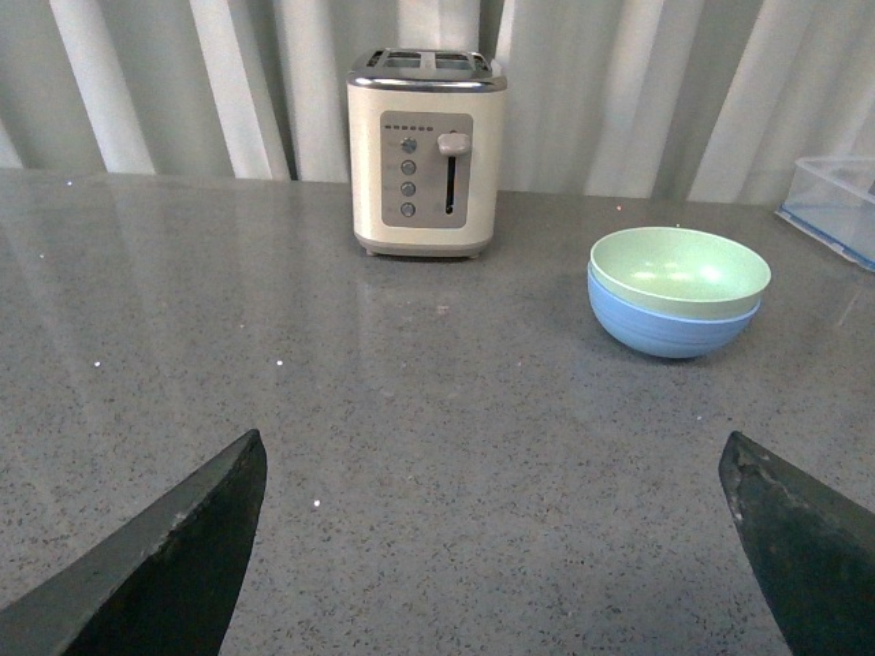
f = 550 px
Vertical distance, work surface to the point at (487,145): 13.1cm.
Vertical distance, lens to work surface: 25.1cm.
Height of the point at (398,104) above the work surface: 16.5cm.
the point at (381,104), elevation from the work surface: 16.5cm.
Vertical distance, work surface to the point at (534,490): 0.0cm.
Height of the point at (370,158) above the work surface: 11.5cm.
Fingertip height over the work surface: 17.9cm.
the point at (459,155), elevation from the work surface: 12.2cm.
